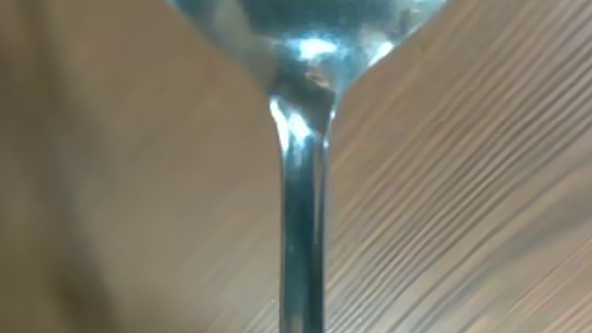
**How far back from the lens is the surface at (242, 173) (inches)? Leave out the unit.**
6.4

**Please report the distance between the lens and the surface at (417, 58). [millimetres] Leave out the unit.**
142

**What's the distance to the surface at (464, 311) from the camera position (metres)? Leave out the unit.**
0.181

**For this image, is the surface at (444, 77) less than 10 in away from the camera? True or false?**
true

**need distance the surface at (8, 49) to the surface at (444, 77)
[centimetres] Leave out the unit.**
10.8

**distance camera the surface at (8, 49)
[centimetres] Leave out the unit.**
15.1

